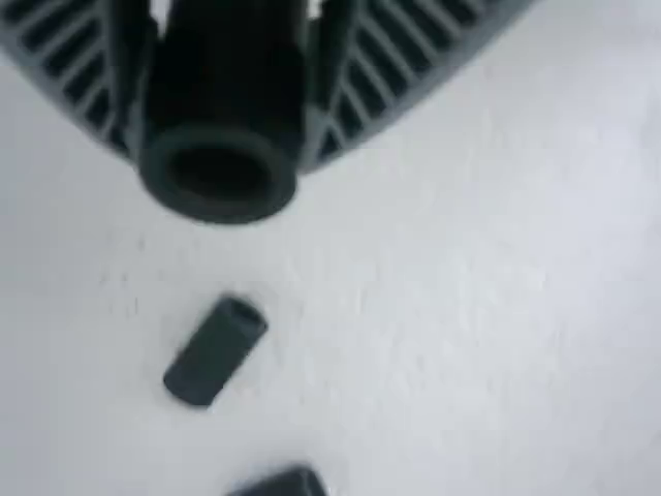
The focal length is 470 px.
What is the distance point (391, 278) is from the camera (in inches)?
11.28

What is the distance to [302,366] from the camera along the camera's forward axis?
0.27m

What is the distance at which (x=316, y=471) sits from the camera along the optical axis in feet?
0.81

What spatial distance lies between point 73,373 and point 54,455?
43 mm

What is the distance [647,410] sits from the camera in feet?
0.84

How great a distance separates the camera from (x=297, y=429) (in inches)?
10.08

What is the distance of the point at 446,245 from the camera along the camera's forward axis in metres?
0.29

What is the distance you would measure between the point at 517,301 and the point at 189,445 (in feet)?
0.67

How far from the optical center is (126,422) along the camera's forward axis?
259mm

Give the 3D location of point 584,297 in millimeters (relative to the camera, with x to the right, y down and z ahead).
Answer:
(154, 33, 279)

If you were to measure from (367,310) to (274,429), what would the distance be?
0.276ft

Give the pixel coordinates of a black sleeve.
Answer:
(218,154)

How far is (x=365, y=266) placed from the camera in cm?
29.0

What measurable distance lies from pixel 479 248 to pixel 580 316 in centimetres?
6.8

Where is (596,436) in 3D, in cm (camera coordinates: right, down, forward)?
(14.5, 10.5, 25.1)
